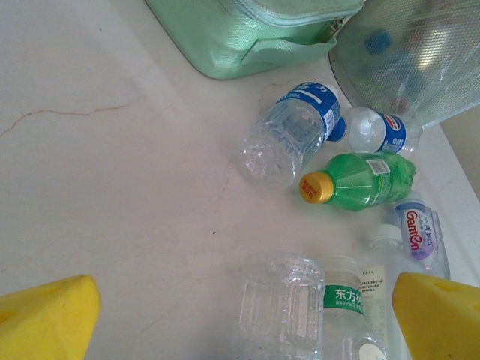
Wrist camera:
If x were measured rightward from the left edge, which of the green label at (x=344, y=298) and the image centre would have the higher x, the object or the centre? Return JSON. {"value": "the object"}
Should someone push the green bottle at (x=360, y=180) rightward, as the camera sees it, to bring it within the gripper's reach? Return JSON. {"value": "no"}
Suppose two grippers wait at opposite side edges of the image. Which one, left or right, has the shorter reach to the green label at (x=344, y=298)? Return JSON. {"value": "right"}
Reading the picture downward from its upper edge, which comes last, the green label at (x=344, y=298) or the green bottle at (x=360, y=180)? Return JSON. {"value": "the green label"}
